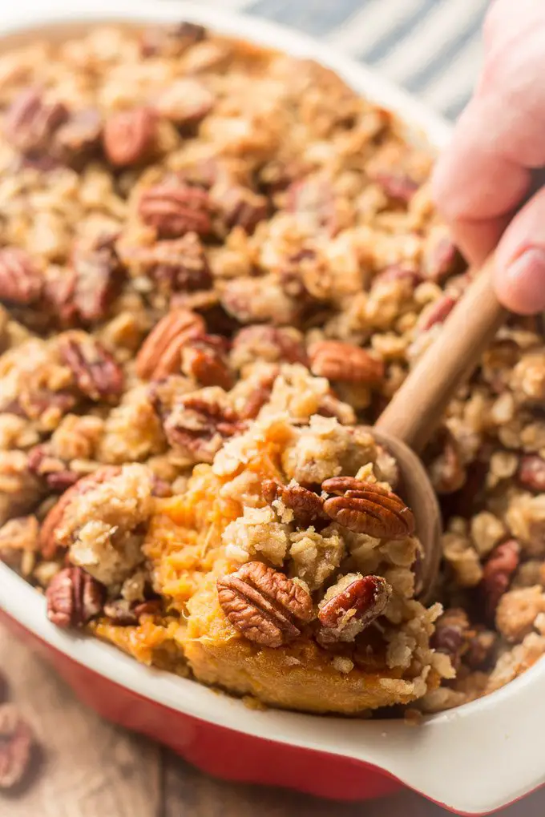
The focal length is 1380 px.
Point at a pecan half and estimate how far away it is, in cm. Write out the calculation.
Pixel: (264, 605)
Opposite edges: (218, 579), (303, 624)
Size in pixels = √((303 - 218)² + (624 - 579)²) = 96 px
True size ≈ 2.9 cm
Depth = focal length × true size / size in pixels = 1380 × 2.9 / 96 = 41.7 cm
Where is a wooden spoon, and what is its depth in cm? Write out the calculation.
Pixel: (430, 406)
Opposite edges: (421, 597), (490, 259)
Size in pixels = √((490 - 421)² + (597 - 259)²) = 345 px
True size ≈ 12.1 cm
Depth = focal length × true size / size in pixels = 1380 × 12.1 / 345 = 48.4 cm
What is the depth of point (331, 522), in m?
0.432
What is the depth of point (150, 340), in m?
0.505
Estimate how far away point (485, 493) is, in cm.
50.0
